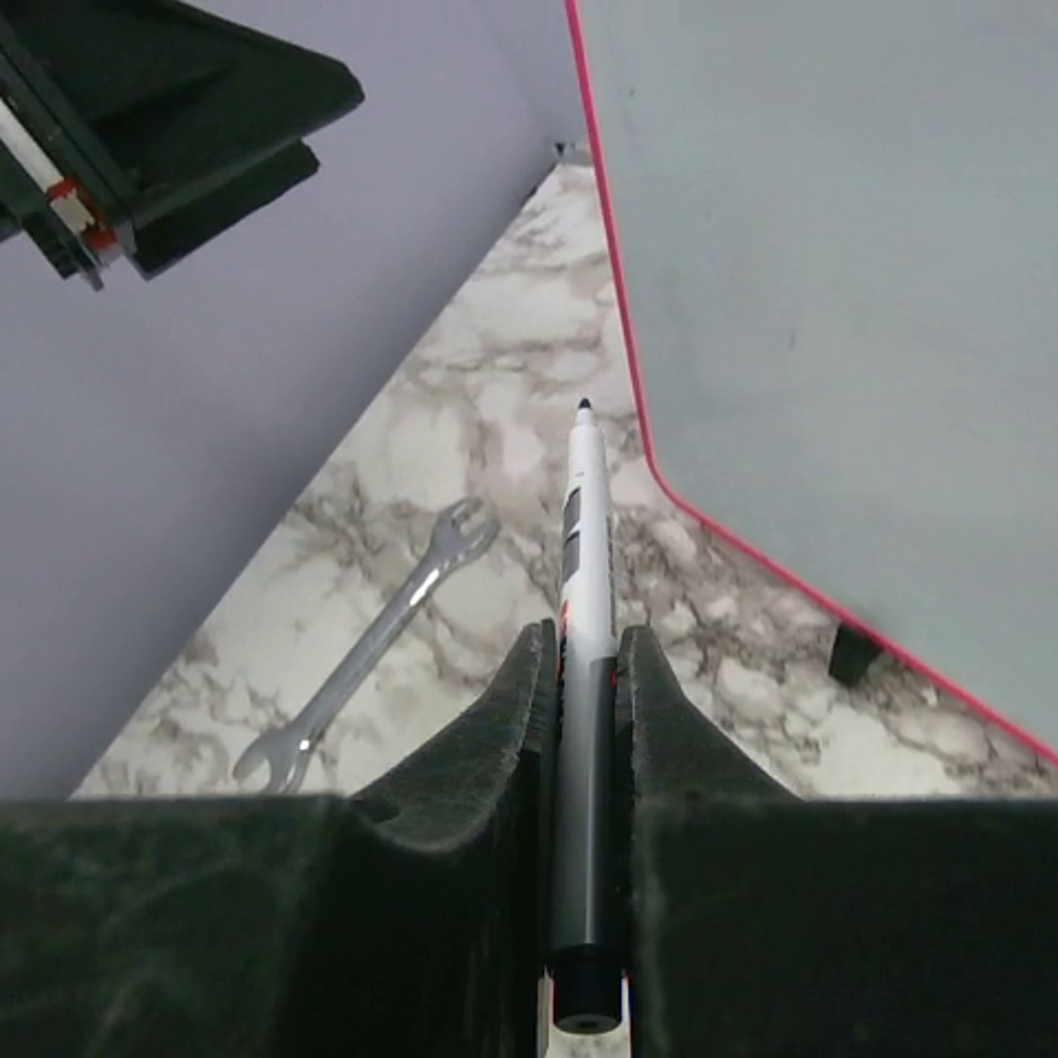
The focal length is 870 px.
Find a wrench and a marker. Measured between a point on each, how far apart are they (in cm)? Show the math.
Wrench: pixel (463, 534), depth ≈ 54.1 cm
Marker: pixel (587, 968), depth ≈ 8.9 cm
Offset across the image ≈ 11.2 cm
Depth offset = 54.1 − 8.9 = 45.2 cm
Distance = √(offset across the image² + depth offset²) = √(11.2² + 45.2²) = 46.6 cm
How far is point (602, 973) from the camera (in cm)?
8.8
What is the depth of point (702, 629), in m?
0.443
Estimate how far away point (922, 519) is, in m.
0.316
